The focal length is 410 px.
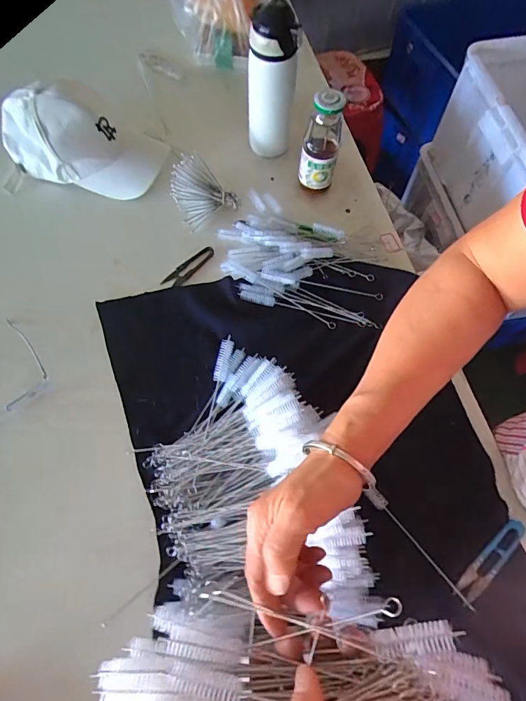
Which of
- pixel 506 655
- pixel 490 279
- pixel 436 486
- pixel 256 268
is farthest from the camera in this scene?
pixel 256 268

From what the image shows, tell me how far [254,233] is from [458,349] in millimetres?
409

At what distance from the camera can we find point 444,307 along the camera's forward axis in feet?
1.03

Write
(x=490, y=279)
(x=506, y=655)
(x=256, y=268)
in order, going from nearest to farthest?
(x=490, y=279)
(x=506, y=655)
(x=256, y=268)

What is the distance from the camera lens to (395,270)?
640mm

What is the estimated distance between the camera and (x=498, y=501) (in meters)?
0.54

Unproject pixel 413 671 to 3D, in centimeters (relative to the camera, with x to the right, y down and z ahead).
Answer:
(9.1, 19.4, 25.3)

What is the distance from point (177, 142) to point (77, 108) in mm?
195

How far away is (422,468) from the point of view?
568 mm

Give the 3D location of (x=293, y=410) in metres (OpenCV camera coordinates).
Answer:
(0.033, 0.064, 0.443)

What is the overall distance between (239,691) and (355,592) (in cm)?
22.3

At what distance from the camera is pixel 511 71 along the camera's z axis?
82.4 centimetres

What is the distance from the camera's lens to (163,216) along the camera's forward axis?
71.5 cm

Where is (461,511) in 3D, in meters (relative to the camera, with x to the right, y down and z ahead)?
(0.264, 0.213, 0.552)

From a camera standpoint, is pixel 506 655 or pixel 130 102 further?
pixel 130 102

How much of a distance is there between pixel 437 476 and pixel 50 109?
0.83 meters

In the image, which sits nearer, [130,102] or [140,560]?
[140,560]

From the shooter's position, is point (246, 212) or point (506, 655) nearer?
point (506, 655)

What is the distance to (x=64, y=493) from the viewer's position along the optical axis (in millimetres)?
521

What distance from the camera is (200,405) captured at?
56.6cm

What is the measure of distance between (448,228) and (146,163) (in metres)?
0.69

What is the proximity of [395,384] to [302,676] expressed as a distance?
19.7 centimetres

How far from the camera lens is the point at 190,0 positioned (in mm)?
874
